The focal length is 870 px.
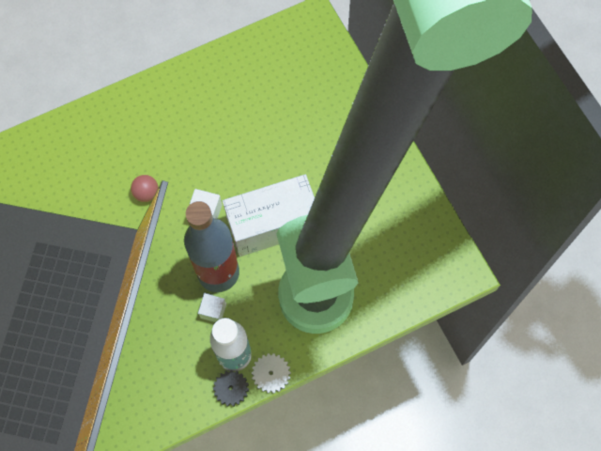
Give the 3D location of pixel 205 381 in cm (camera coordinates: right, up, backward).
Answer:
(-12.8, -20.9, -116.7)

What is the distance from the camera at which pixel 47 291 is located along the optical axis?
1.200 meters

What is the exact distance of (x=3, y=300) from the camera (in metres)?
1.197

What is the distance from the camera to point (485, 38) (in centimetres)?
56.3

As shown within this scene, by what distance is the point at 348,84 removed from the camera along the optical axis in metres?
1.321

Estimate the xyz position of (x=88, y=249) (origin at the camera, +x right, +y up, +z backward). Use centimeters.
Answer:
(-30.0, -3.4, -122.1)

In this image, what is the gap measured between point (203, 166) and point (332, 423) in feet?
2.420

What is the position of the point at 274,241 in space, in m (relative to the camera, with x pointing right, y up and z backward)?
(-0.036, -0.023, -1.216)

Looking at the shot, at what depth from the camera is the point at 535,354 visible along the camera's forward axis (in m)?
1.829

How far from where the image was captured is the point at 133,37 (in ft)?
6.922

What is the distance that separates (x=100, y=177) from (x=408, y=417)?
34.06 inches

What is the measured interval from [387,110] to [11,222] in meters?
0.750

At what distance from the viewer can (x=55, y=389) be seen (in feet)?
3.780

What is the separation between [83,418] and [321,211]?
0.488m

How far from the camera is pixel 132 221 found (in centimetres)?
124.8

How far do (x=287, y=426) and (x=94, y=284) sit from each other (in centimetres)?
71.7

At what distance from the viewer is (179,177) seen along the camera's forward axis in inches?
50.05
